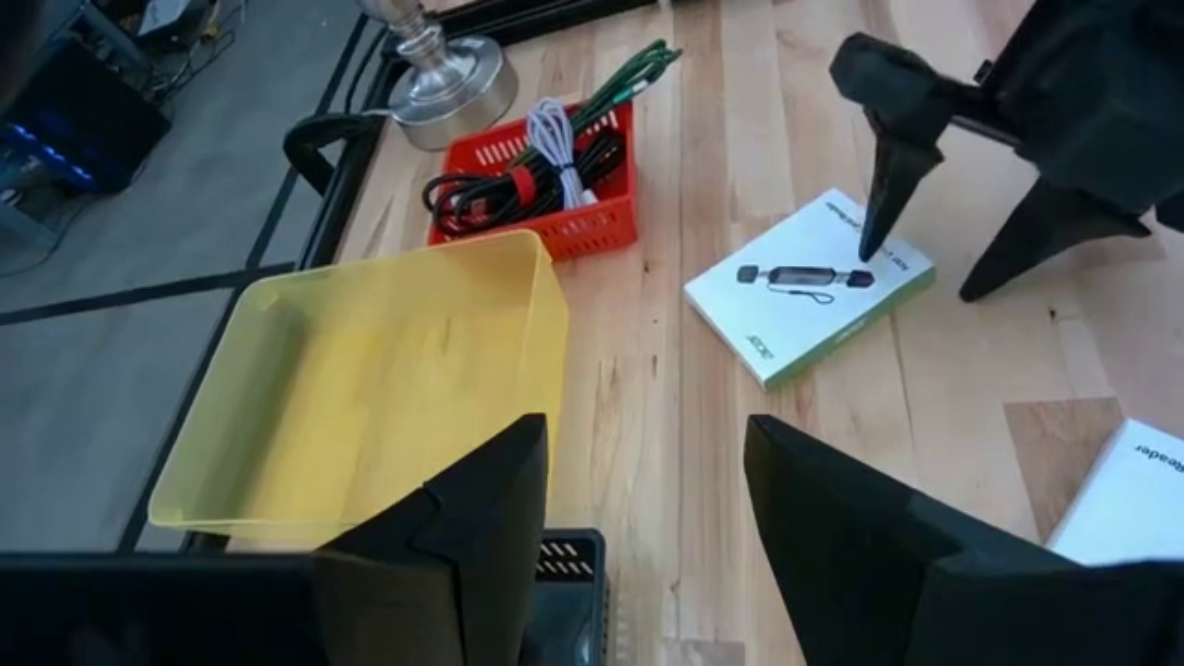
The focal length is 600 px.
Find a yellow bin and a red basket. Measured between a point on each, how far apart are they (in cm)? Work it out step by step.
Yellow bin: pixel (389, 357), depth ≈ 46.0 cm
Red basket: pixel (589, 230), depth ≈ 41.1 cm
Gap across the image ≈ 17.8 cm
Depth gap = 46.0 − 41.1 = 4.9 cm
Total distance = √(gap across the image² + depth gap²) = √(17.8² + 4.9²) = 18.5 cm
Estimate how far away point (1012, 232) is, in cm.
30.8
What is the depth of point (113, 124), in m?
2.816
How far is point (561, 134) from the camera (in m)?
0.436
